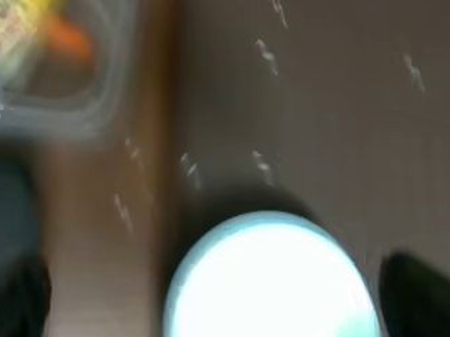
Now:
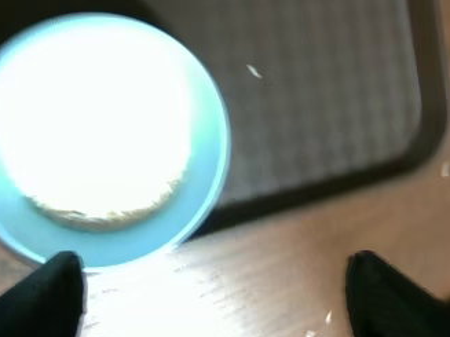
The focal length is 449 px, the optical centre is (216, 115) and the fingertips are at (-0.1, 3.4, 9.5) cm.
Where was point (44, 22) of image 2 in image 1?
[229, 217]
